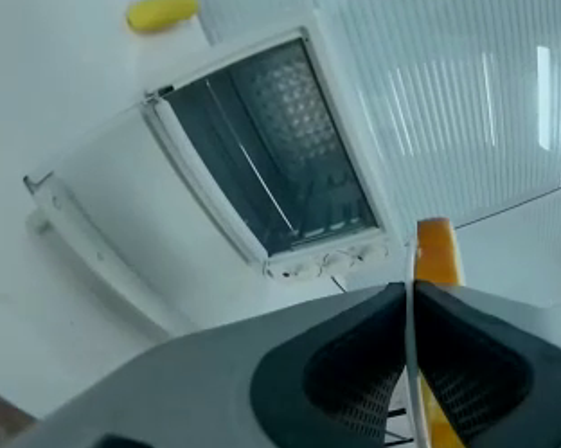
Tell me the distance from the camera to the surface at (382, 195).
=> 40.8 cm
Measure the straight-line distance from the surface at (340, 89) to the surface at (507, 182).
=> 70.0 cm
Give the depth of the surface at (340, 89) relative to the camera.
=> 31.0 cm
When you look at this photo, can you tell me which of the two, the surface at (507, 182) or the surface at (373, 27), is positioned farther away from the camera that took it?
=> The surface at (507, 182)
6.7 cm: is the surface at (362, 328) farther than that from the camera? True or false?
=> True
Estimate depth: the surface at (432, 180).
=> 68.4 cm
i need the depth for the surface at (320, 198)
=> 60.7 cm
